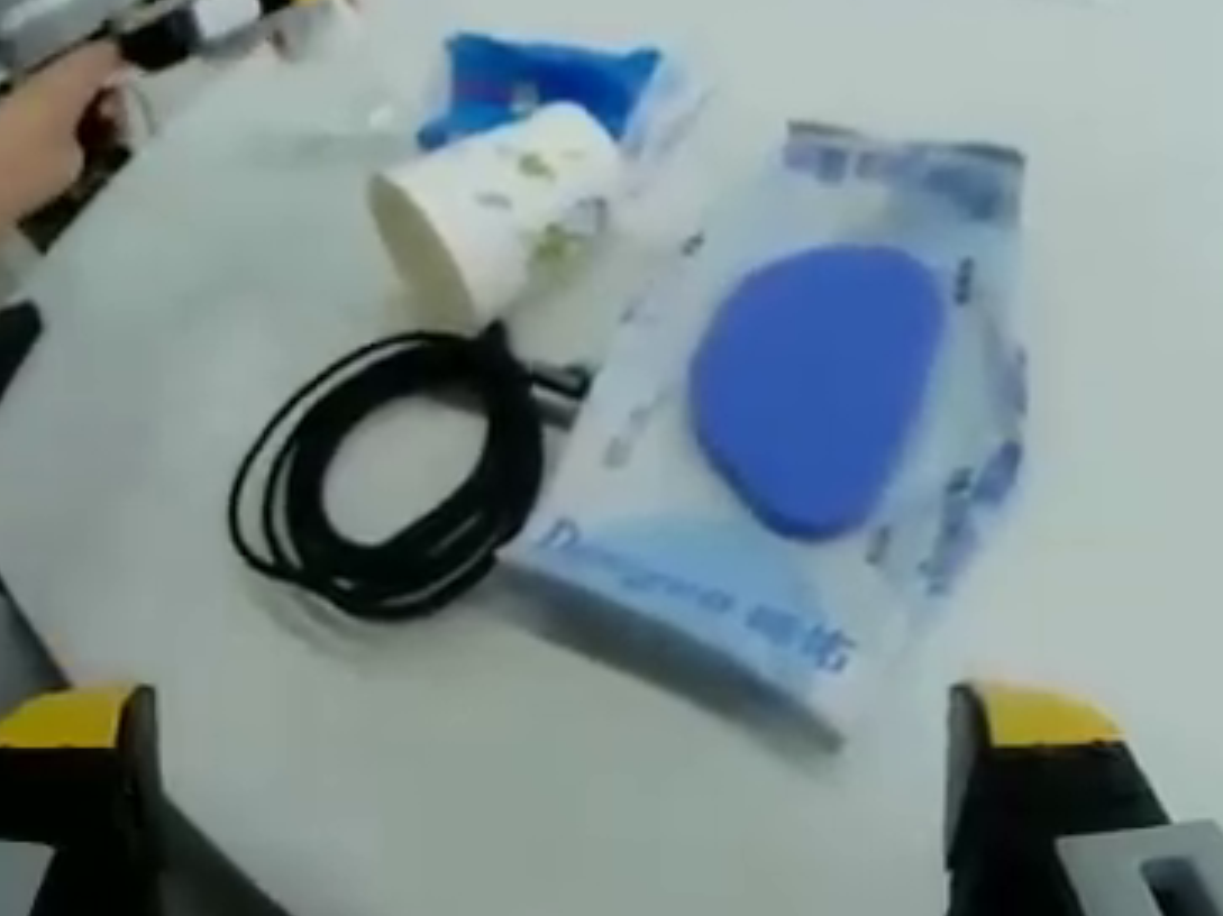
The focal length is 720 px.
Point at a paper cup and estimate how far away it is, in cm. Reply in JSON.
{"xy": [483, 220], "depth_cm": 23.1}
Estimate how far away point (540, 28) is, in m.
0.435
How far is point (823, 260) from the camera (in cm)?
23.1
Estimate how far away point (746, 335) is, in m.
0.221
